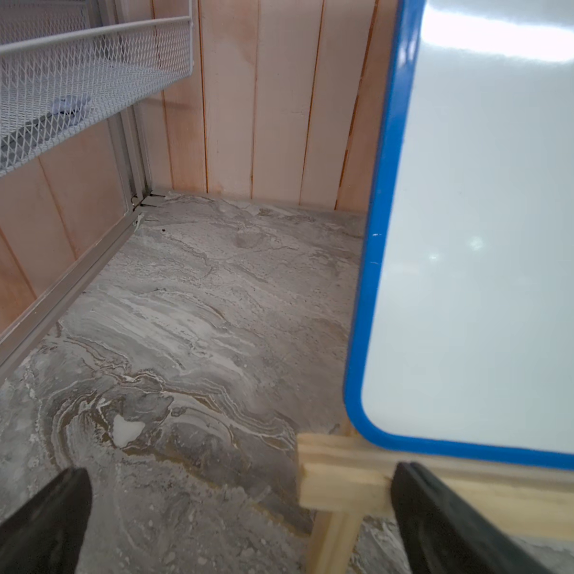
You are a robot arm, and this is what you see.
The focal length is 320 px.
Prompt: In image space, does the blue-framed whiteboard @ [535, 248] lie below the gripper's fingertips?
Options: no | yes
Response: no

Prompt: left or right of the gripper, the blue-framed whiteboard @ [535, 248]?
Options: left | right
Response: right

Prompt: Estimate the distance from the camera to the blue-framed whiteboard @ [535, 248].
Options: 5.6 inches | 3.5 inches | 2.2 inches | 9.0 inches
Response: 3.5 inches

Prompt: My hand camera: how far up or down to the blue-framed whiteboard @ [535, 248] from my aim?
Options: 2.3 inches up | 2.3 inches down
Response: 2.3 inches up

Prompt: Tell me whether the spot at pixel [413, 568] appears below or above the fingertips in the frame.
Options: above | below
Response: below

